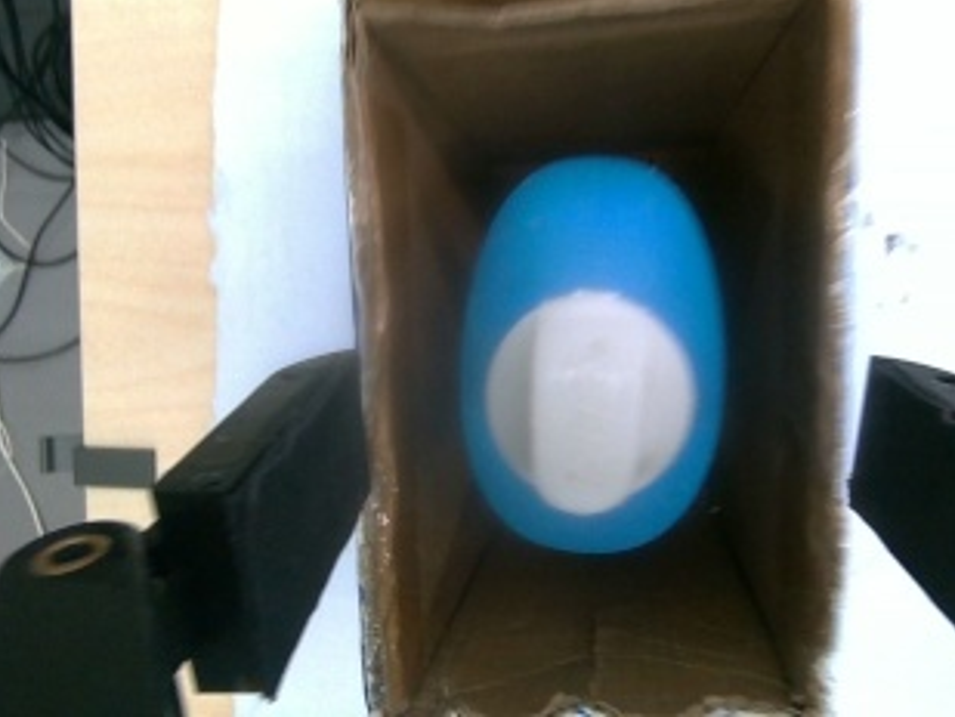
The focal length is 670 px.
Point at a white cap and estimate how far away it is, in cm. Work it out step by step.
Location: (588, 397)
Opposite edges: (516, 324), (660, 468)
Size in pixels = √((660 - 516)² + (468 - 324)²) = 204 px
Actual size ≈ 3.2 cm
Distance = focal length × actual size / size in pixels = 670 × 3.2 / 204 = 10.5 cm
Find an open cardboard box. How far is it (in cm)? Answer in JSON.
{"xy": [415, 440], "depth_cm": 15.4}
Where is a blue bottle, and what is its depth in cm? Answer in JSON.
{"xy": [598, 254], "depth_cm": 11.5}
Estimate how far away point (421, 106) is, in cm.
17.4
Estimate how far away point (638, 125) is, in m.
0.214
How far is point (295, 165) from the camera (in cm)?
31.4
